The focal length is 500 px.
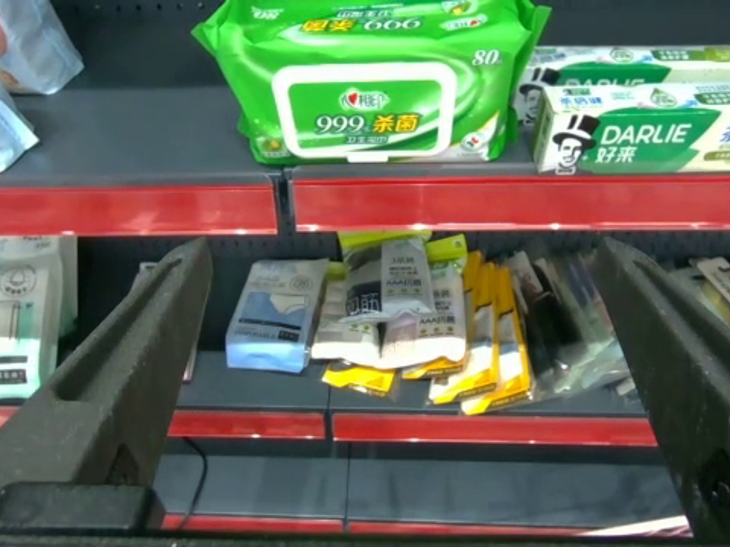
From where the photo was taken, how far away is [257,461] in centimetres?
102.8

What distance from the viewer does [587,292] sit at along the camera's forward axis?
750 mm

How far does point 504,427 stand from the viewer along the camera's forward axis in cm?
69.0

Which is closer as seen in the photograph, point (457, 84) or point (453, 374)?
point (457, 84)

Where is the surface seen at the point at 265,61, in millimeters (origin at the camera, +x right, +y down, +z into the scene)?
(-64, -132, 315)

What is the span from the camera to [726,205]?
0.382 m

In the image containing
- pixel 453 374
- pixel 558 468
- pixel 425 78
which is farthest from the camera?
pixel 558 468

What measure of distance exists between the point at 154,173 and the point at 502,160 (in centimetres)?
27.1

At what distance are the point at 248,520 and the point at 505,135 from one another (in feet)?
2.854

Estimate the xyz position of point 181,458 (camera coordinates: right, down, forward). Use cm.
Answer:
(-38.9, 38.8, 105.7)

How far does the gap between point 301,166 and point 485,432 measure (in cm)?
48.5

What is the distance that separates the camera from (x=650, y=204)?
0.381 metres

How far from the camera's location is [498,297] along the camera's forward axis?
0.757 metres

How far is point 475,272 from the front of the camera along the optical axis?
78.4cm

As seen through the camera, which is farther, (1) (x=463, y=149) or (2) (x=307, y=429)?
(2) (x=307, y=429)

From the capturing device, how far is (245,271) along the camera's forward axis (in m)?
0.851

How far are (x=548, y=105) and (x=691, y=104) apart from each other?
3.73 inches
